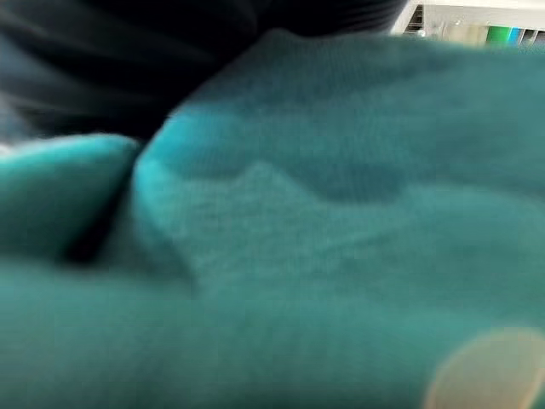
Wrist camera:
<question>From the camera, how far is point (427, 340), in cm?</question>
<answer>About 4.2 cm</answer>
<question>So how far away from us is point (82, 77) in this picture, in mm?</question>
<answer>About 68 mm</answer>
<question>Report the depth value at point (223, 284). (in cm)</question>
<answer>About 7.1 cm</answer>
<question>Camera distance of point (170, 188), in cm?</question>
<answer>About 6.5 cm</answer>
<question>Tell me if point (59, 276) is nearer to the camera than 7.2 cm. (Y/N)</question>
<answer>Y</answer>
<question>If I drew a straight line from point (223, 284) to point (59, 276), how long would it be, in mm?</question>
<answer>About 38 mm</answer>
